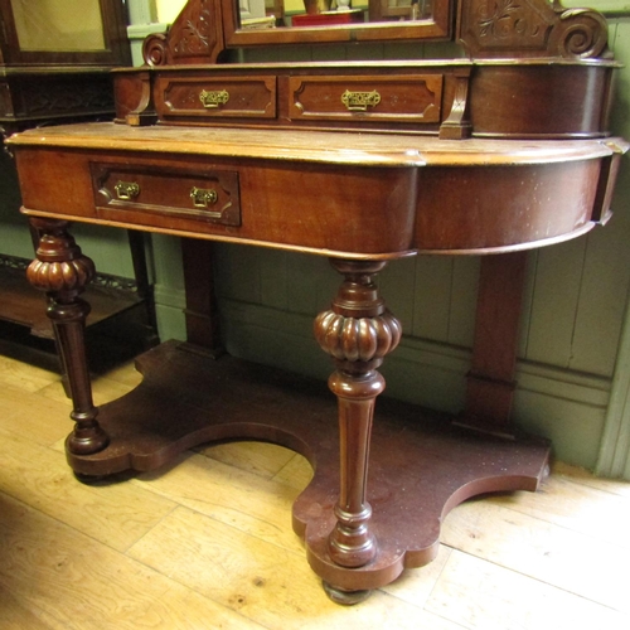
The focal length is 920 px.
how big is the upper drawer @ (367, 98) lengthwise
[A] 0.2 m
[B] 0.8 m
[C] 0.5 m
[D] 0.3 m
D
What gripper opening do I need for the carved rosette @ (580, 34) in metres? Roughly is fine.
0.1 m
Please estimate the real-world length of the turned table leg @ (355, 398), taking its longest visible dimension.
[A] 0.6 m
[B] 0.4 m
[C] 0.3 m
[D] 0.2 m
A
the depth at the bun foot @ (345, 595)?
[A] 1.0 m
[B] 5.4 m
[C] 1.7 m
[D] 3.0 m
C
